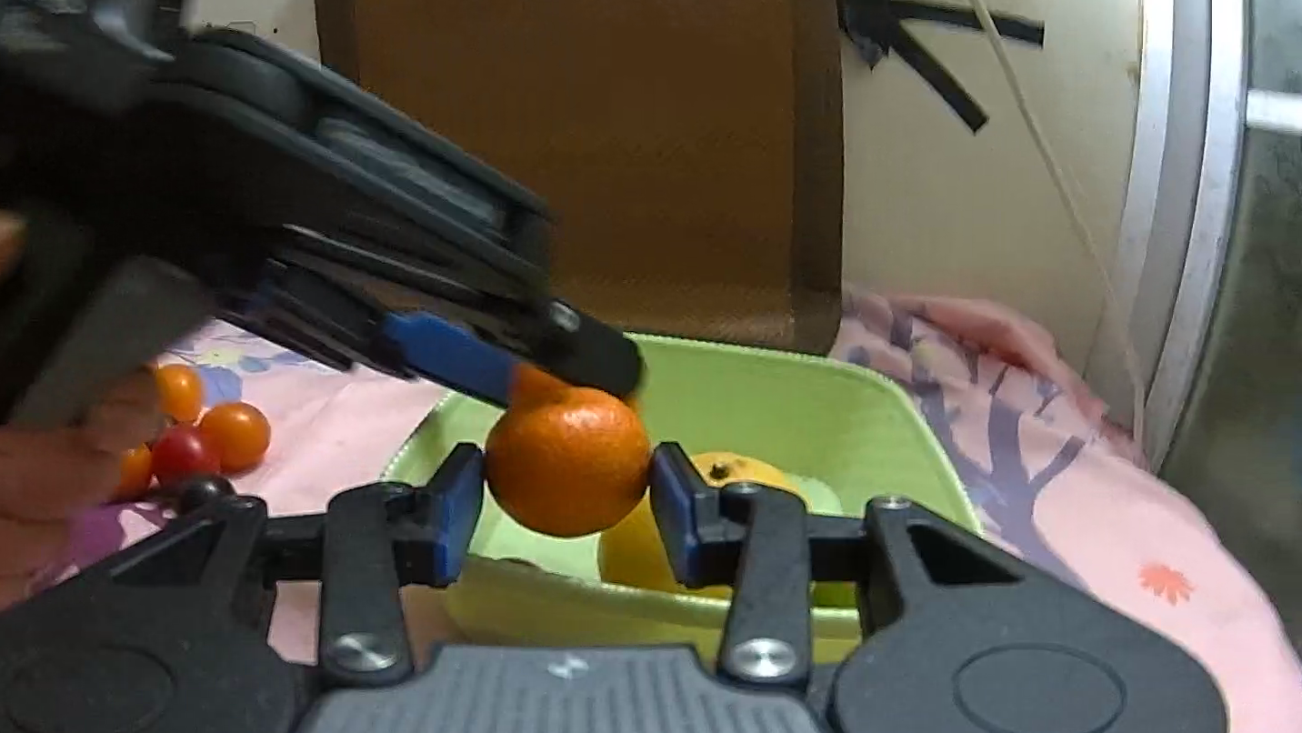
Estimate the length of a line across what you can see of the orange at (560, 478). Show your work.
True size ≈ 3.4 cm
Edge pixels: (542, 534), (591, 388)
Size in pixels = √((591 − 542)² + (534 − 388)²) = 154 px
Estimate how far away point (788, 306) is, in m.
0.45
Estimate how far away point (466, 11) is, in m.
0.45
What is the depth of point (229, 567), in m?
0.07
